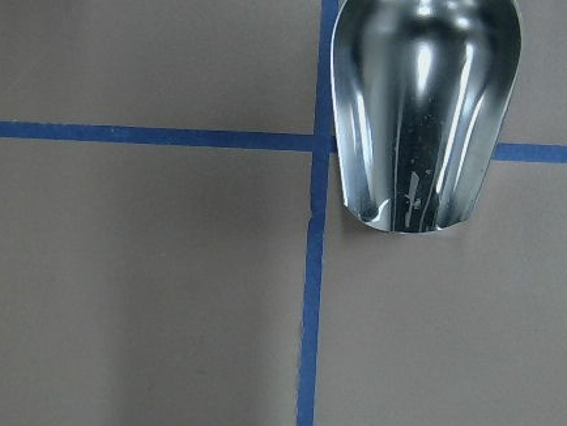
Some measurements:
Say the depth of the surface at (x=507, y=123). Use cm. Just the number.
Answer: 34.7
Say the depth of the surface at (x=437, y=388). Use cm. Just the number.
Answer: 34.8
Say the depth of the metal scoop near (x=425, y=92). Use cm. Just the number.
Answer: 31.8
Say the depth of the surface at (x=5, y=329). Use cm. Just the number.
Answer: 36.9
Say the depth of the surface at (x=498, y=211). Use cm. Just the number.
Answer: 34.7
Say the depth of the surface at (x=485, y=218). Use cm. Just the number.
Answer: 34.8
